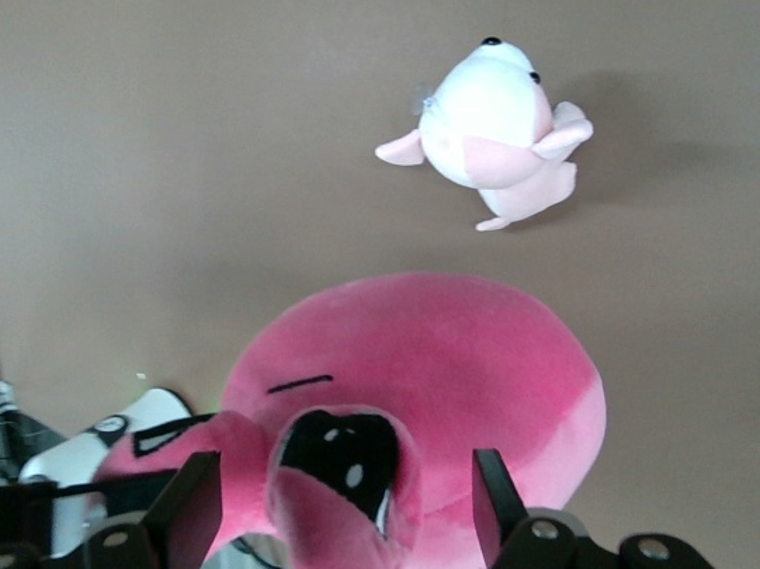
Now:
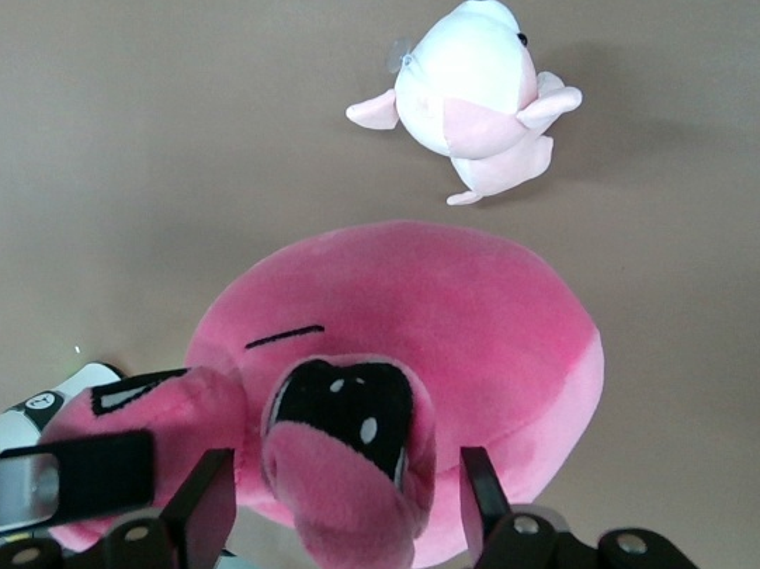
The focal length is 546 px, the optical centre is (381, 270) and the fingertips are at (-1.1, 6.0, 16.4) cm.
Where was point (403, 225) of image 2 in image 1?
[413, 278]
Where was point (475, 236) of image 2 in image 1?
[480, 286]
